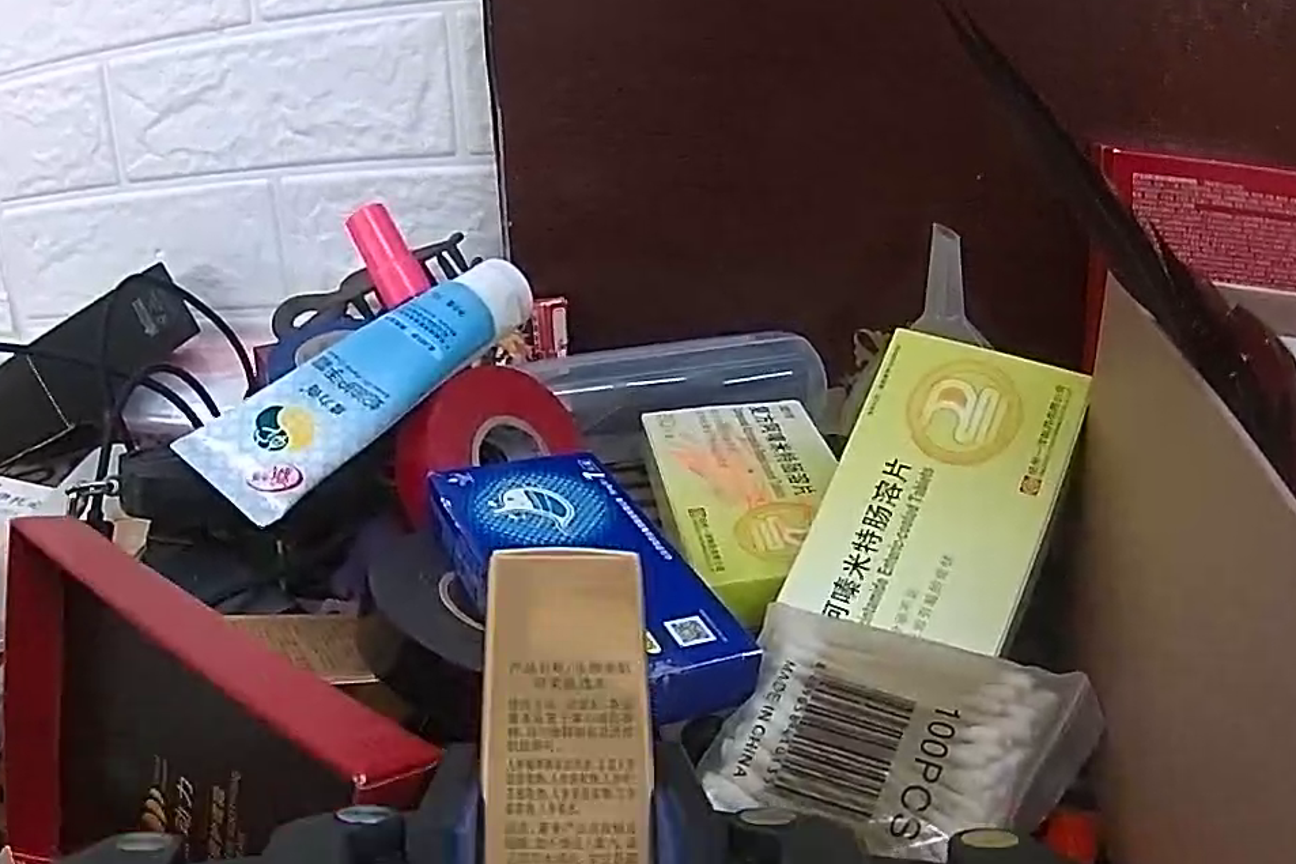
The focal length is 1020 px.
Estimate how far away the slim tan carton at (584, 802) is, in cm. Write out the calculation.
Actual size ≈ 1.9 cm
Edges: (482, 802), (653, 802)
Apparent size = 653 − 482 = 171 px
Depth = focal length × actual size ÷ apparent size = 1020 × 1.9 ÷ 171 = 11.3 cm
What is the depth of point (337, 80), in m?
0.367
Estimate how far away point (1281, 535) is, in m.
0.119
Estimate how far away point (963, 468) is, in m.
0.222
